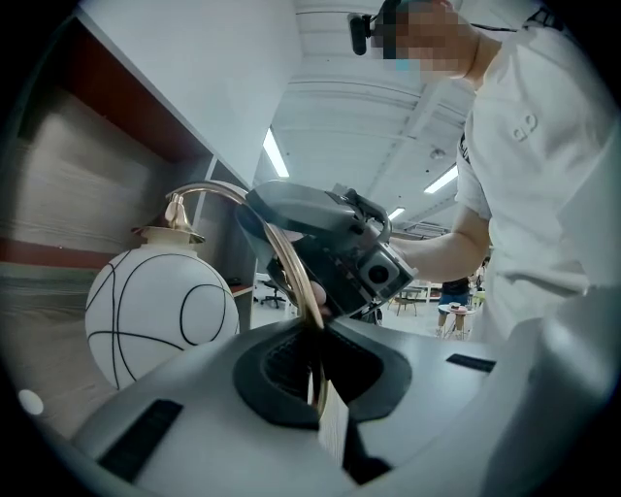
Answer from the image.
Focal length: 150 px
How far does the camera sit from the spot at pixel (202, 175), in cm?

20.4cm

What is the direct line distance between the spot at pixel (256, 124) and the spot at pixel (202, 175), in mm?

505mm

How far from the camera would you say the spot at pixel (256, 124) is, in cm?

50.3cm

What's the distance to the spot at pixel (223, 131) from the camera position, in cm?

34.2cm

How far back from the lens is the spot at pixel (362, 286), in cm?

13.8cm

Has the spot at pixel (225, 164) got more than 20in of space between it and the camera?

no

